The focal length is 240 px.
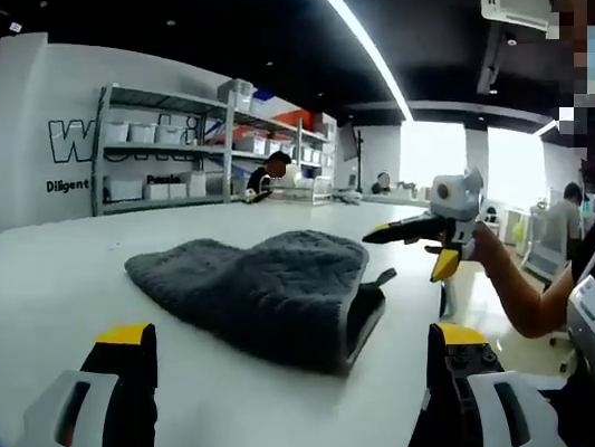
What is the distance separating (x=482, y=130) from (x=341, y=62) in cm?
391.5

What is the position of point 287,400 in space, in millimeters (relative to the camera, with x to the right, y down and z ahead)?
(-6, 118, 126)

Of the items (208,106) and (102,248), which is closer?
(102,248)

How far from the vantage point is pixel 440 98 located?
12.489 ft

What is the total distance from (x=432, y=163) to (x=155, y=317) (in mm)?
5959

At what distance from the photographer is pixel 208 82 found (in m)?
2.816

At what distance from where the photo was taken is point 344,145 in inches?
96.63

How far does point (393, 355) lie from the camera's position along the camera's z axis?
0.169 meters

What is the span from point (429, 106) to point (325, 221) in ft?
16.352

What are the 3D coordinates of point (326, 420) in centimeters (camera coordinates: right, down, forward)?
(1.9, 12.3, 10.9)

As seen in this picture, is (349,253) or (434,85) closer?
(349,253)

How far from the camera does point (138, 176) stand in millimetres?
2240

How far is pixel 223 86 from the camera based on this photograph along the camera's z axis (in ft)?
8.881

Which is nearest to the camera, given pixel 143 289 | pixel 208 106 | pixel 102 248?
pixel 143 289

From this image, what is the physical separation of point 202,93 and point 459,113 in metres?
5.291

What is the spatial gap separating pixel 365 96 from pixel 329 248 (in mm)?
5017

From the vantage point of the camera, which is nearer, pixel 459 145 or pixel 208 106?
pixel 208 106

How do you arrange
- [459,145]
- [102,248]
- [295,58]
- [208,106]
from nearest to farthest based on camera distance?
1. [102,248]
2. [208,106]
3. [295,58]
4. [459,145]

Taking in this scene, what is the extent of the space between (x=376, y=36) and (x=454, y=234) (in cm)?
332.0

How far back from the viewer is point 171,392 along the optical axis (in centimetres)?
11.5

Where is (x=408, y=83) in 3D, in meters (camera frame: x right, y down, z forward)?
(2.092, -2.617, 3.529)

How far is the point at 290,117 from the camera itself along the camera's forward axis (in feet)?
15.001

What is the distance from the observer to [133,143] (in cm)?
170.3
